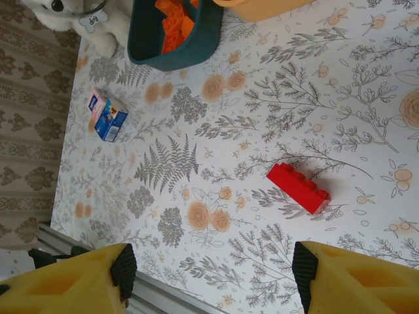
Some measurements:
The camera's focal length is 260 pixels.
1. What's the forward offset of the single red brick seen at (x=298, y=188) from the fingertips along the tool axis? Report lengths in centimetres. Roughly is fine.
Something like 15 cm.
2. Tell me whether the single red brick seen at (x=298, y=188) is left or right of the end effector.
Right!
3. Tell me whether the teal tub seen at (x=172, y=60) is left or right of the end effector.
The answer is left.
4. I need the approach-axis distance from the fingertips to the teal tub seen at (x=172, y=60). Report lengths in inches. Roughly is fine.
14 in ahead.
